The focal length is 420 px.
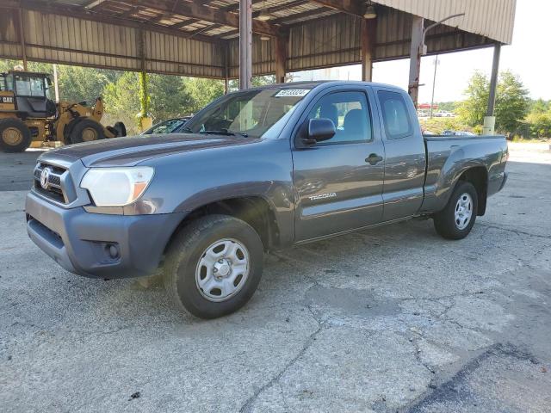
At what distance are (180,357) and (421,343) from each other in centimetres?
161

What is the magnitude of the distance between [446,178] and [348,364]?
2988 millimetres

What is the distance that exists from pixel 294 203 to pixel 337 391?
1.50 m

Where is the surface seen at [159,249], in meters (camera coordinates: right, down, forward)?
(-0.76, 0.29, 2.80)

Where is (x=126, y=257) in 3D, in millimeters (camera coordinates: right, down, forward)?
(-943, 325, 2695)

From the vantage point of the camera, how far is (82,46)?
20906mm

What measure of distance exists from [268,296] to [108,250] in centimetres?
143

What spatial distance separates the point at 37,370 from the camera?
100 inches

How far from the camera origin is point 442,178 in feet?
15.8

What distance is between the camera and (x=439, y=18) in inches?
572

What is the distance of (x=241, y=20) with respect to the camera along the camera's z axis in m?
9.64

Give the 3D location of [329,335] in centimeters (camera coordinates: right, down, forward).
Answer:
(38, 91, 298)

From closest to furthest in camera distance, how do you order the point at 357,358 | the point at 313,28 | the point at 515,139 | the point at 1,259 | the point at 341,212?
the point at 357,358
the point at 341,212
the point at 1,259
the point at 313,28
the point at 515,139

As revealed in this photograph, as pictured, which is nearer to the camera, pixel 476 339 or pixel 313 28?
pixel 476 339

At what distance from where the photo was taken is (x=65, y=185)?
2.88 m

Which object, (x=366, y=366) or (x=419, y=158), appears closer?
(x=366, y=366)

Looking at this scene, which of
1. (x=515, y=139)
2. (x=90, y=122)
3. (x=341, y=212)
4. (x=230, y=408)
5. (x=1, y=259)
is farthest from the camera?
(x=515, y=139)

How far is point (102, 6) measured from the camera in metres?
19.5

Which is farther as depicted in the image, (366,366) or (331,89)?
(331,89)

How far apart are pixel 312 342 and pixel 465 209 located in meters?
3.37

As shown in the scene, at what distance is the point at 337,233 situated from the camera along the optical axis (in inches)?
153

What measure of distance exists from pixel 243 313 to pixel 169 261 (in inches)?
29.9

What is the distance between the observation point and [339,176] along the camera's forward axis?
3.72m
